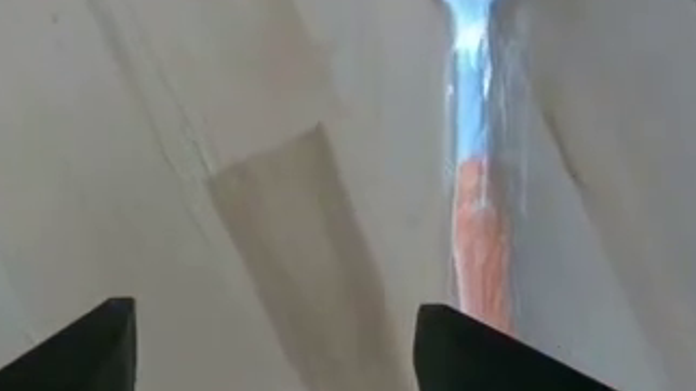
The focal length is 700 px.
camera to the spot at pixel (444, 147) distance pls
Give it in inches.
7.0
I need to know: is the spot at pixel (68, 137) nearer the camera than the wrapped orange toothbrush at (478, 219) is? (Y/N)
Y
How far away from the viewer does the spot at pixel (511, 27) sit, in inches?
7.3
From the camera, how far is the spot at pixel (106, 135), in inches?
6.2
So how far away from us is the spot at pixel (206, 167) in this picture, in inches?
6.4
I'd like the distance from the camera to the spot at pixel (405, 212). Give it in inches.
6.9
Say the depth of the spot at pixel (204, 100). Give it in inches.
6.5
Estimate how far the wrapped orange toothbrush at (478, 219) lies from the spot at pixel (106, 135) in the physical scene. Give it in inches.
3.6
